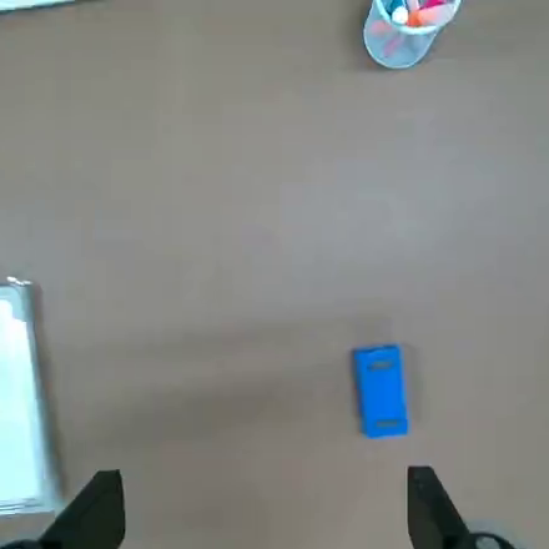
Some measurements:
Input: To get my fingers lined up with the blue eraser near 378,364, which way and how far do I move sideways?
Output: Best guess: 10.6cm right.
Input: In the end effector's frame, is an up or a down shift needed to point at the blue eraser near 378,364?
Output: Shift down.
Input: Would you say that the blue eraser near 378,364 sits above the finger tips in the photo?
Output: Yes.
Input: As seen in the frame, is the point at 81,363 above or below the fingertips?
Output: The point at 81,363 appears above the fingertips in the frame.
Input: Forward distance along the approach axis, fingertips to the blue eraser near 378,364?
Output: 42.1cm from the fingertips.
